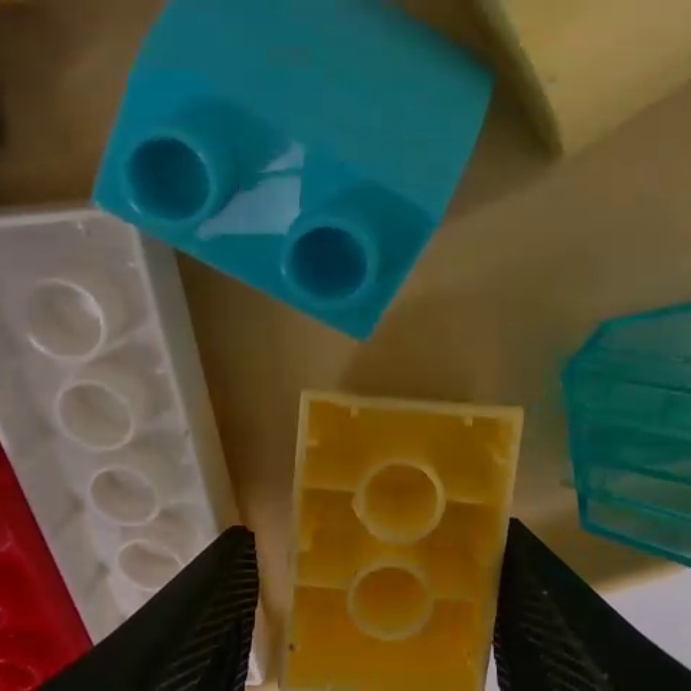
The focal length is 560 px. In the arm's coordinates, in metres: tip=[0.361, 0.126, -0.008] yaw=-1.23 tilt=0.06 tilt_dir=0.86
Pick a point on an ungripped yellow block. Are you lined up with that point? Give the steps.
Ungripped yellow block: at (393, 554)
Spot straight below the gripper: (373, 554)
Offset right in the picture ≈ 0.004 m
Offset up in the picture ≈ 0.011 m
Picture right, in the arm's axes = (cos(yaw), sin(yaw)) = (cos(-1.23), sin(-1.23)) = (0.334, -0.942)
Picture up, in the arm's axes = (-sin(yaw), cos(yaw)) = (0.942, 0.334)
Move = offset right × picture right + offset up × picture up = 0.004 × (0.334, -0.942) + 0.011 × (0.942, 0.334) = (0.012, 0.000) m
Target = tip + move = (0.361, 0.126) + (0.012, 0.000) = (0.373, 0.126) m
Length of the move = √(0.012² + 0.000²) = 0.012 m
Lined up (within 0.02 m)? 0.012 < 0.02, so yes
